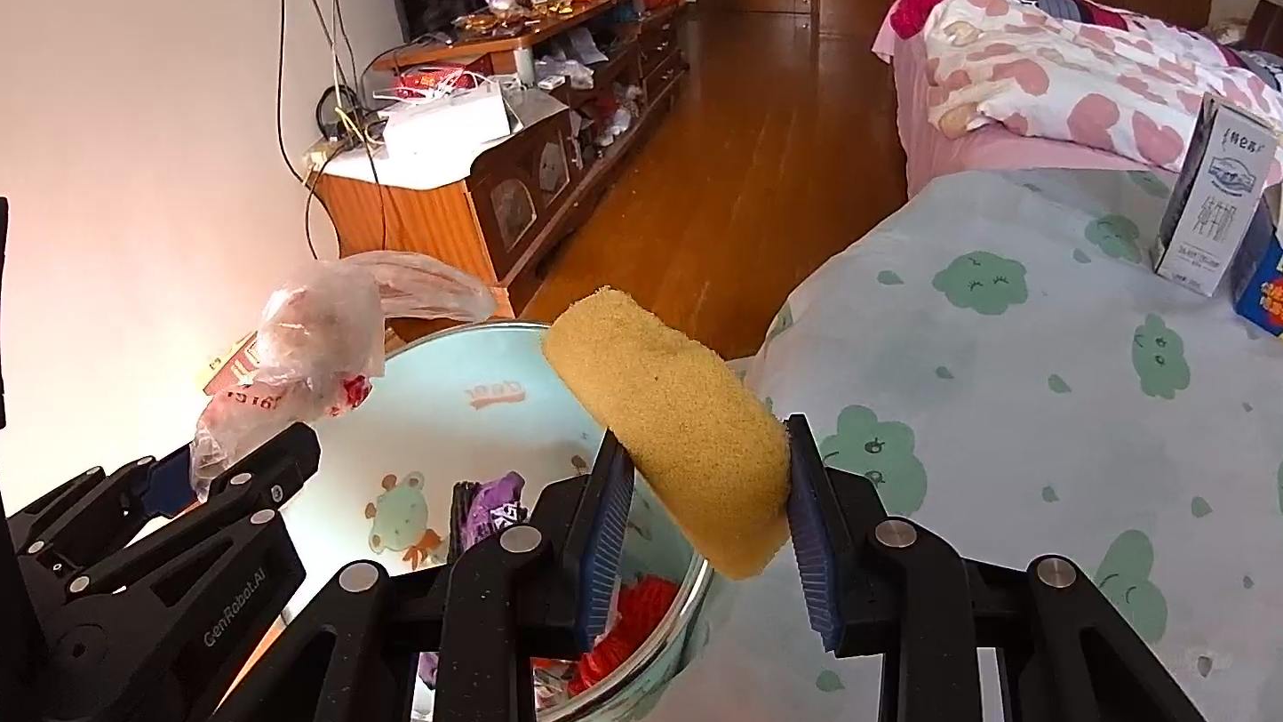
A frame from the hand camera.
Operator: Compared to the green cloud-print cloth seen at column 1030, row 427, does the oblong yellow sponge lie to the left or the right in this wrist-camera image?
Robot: left
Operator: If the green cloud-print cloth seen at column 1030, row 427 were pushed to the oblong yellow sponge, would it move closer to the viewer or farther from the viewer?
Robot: closer
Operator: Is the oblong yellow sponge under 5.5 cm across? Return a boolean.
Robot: true
